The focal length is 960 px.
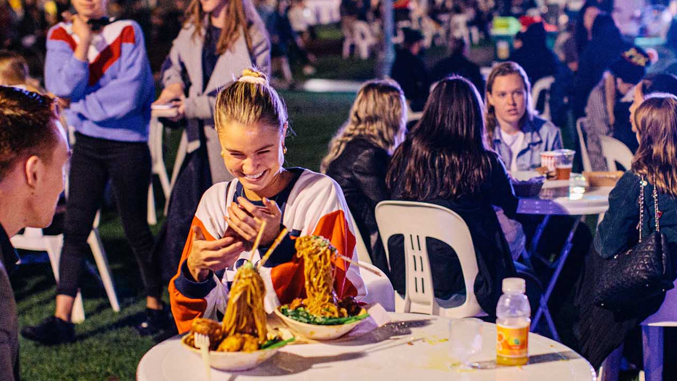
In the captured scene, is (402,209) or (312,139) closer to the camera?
(402,209)

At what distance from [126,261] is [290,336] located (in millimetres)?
5186

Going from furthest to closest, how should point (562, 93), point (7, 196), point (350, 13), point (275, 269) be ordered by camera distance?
1. point (350, 13)
2. point (562, 93)
3. point (275, 269)
4. point (7, 196)

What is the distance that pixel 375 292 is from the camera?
9.97 ft

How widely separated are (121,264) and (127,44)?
2.46 meters

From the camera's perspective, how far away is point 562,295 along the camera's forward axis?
5330 mm

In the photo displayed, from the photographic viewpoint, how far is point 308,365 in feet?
7.99

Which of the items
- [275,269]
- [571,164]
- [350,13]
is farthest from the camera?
[350,13]

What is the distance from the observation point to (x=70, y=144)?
698 centimetres

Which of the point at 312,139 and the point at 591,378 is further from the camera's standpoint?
the point at 312,139

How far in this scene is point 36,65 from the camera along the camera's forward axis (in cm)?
1002

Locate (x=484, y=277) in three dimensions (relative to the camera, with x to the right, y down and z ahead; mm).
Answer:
(645, 384, 4217)

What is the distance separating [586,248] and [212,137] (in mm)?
2197

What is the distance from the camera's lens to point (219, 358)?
234cm

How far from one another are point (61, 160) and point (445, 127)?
235 centimetres

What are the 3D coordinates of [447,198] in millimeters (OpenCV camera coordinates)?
(489, 38, 4289)

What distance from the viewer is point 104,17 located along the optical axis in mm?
5442

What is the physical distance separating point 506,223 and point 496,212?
0.13 metres

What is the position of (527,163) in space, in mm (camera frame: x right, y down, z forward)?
(1137, -162, 5741)

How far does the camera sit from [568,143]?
38.7ft

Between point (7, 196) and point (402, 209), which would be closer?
point (7, 196)

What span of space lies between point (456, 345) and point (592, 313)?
1.89 metres

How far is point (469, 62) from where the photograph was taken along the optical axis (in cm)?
987
